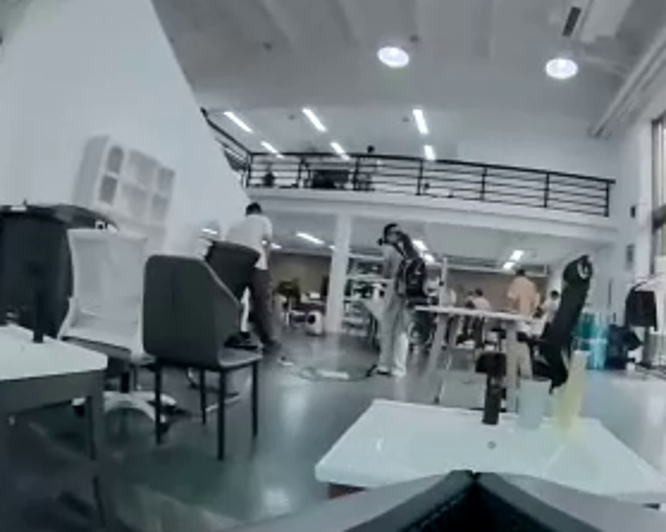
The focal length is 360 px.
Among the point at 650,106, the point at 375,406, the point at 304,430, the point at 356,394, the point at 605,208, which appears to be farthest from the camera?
the point at 605,208

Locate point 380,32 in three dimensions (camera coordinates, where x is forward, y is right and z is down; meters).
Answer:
(5.952, 0.592, -4.132)

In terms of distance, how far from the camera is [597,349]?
391.4 centimetres

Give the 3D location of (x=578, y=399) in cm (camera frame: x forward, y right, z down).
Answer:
(65.0, 54.1, 30.6)

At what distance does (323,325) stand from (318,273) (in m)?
1.360

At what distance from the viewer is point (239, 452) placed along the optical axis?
150.8 cm

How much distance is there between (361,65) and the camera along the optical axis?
628.9 centimetres

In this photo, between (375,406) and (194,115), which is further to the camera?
(194,115)

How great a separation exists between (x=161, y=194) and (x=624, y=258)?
6132mm

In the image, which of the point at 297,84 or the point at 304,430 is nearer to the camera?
the point at 304,430

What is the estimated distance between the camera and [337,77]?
6.506 meters

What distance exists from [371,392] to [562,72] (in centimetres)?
516.4

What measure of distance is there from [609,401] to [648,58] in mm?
4476

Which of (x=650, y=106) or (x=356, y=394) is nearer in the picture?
(x=356, y=394)

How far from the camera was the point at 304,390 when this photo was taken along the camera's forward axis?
8.555 ft

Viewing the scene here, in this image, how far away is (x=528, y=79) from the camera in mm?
5329

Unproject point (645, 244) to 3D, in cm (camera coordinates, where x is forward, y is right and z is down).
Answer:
(389.1, 437.8, -43.7)

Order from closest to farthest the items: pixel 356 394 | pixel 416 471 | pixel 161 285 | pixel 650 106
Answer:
pixel 416 471, pixel 161 285, pixel 356 394, pixel 650 106

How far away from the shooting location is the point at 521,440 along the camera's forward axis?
0.612 meters

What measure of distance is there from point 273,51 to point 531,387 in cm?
761.4

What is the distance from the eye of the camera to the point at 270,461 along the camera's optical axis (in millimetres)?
1435

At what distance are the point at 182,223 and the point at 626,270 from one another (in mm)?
5984

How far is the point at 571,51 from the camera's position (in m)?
4.378
